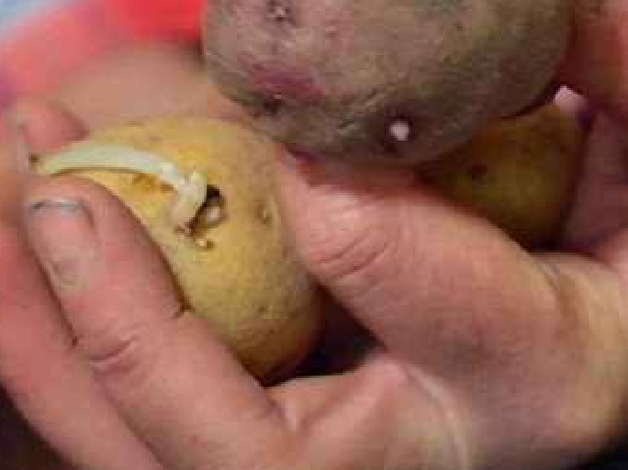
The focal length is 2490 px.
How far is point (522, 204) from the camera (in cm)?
44.4
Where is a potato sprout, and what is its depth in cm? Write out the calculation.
Location: (140, 164)
Opposite edges: (37, 158), (221, 206)
Apparent size = √((221 - 37)² + (206 - 158)²) = 190 px
Actual size ≈ 3.3 cm
Depth = focal length × actual size / apparent size = 2490 × 3.3 / 190 = 43.2 cm
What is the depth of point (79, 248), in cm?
41.3
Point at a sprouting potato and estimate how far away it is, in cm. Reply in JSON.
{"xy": [390, 8], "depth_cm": 38.9}
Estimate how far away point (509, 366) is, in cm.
42.1
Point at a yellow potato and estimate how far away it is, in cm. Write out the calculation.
Location: (210, 226)
Opposite edges: (125, 123), (305, 351)
Apparent size = √((305 - 125)² + (351 - 123)²) = 290 px
Actual size ≈ 5.0 cm
Depth = focal length × actual size / apparent size = 2490 × 5.0 / 290 = 42.9 cm
